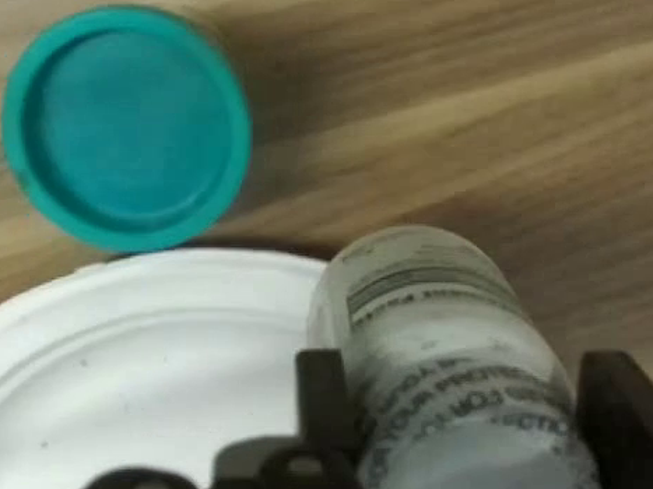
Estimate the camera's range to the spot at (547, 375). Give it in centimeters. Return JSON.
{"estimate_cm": 16.3}

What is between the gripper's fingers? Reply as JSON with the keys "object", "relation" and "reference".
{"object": "bottle with printed text", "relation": "between", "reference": "gripper fingers"}

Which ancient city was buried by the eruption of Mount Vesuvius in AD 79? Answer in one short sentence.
Pompeii was buried by the eruption.

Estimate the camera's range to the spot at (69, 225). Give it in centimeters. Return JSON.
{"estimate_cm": 21.2}

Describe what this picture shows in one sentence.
A black gripper is around a pale bottle with printed text, beside a white plate and a round teal lid on a wood-grain surface.

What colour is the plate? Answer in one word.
White

